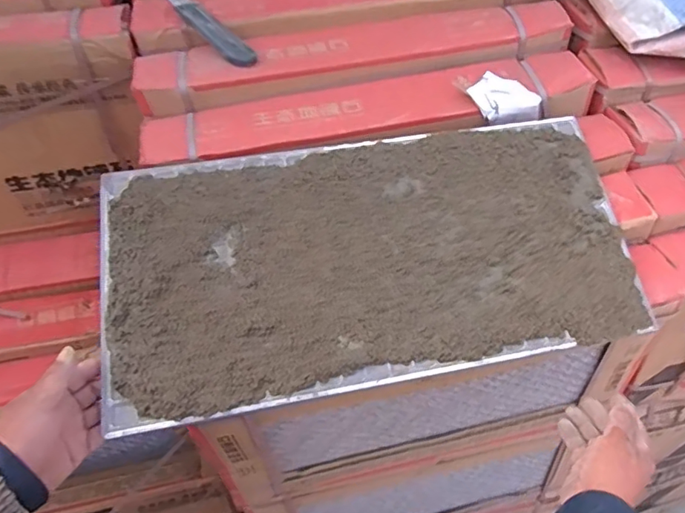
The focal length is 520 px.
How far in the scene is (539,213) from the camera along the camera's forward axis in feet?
2.00

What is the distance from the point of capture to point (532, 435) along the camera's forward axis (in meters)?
0.81

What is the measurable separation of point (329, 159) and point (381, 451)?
1.365ft

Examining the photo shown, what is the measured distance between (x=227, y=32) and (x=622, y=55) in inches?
21.86

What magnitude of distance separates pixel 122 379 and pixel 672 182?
70.8 cm

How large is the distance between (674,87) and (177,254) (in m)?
0.71

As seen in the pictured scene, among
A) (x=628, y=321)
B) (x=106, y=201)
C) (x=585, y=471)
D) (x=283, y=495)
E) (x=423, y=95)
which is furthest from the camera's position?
(x=283, y=495)

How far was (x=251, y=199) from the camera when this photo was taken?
615mm

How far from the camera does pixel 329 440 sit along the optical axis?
693 mm

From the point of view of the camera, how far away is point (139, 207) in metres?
0.61

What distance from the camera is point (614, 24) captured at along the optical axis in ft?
2.26

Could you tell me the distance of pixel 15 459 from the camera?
1.525 ft

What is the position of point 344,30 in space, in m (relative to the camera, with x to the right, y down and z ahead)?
(0.005, -0.319, 0.743)

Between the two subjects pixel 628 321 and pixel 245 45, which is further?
pixel 245 45

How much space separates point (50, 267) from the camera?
0.89m

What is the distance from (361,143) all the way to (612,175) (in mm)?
343

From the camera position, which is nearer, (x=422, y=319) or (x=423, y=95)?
(x=422, y=319)

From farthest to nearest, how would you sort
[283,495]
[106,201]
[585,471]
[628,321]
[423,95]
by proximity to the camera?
[283,495] > [423,95] > [106,201] > [628,321] > [585,471]

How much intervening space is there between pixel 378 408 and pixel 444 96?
1.367 feet

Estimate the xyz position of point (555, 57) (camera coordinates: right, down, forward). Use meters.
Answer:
(0.310, -0.290, 0.733)

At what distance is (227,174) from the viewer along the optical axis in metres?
0.63

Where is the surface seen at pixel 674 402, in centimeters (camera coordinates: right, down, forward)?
(55.7, 24.5, 82.3)

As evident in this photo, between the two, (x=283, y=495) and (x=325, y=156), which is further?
(x=283, y=495)
